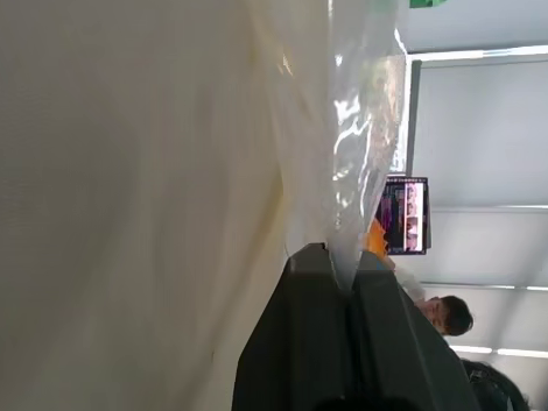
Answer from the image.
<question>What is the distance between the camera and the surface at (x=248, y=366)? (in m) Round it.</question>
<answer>0.07 meters</answer>
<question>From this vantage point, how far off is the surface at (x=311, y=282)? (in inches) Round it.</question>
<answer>3 inches</answer>
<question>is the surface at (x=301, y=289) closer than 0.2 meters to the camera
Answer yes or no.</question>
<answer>Yes</answer>
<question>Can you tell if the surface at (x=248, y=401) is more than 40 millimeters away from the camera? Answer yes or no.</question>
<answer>Yes</answer>
